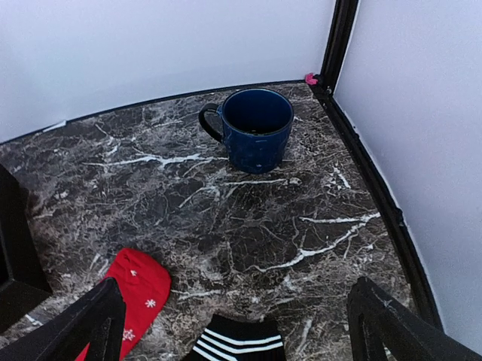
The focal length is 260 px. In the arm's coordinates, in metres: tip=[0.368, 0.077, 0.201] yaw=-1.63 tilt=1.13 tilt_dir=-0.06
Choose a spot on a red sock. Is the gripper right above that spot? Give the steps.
Red sock: pixel (143, 280)
Where the gripper would land: (237, 339)
Error right in the picture ~ -0.108 m
Error up in the picture ~ 0.062 m
Picture right, in the arm's axes = (cos(yaw), sin(yaw)) = (cos(-1.63), sin(-1.63)) = (-0.059, -0.998)
Picture up, in the arm's axes = (-sin(yaw), cos(yaw)) = (0.998, -0.059)
Move = error right * picture right + error up * picture up = -0.108 * (-0.059, -0.998) + 0.062 * (0.998, -0.059) = (0.068, 0.104) m
Goal = tip + move = (0.368, 0.077) + (0.068, 0.104) = (0.436, 0.181) m
Distance to move = sqrt(0.068**2 + 0.104**2) = 0.124 m
Lined up (within 0.02 m)? 0.124 >= 0.02, so no
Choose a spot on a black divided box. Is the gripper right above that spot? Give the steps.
Black divided box: pixel (24, 286)
Where the gripper would land: (237, 339)
Error right in the picture ~ -0.245 m
Error up in the picture ~ 0.020 m
Picture right, in the arm's axes = (cos(yaw), sin(yaw)) = (cos(-1.63), sin(-1.63)) = (-0.059, -0.998)
Picture up, in the arm's axes = (-sin(yaw), cos(yaw)) = (0.998, -0.059)
Move = error right * picture right + error up * picture up = -0.245 * (-0.059, -0.998) + 0.020 * (0.998, -0.059) = (0.034, 0.243) m
Goal = tip + move = (0.368, 0.077) + (0.034, 0.243) = (0.402, 0.320) m
Distance to move = sqrt(0.034**2 + 0.243**2) = 0.245 m
Lined up (within 0.02 m)? 0.245 >= 0.02, so no
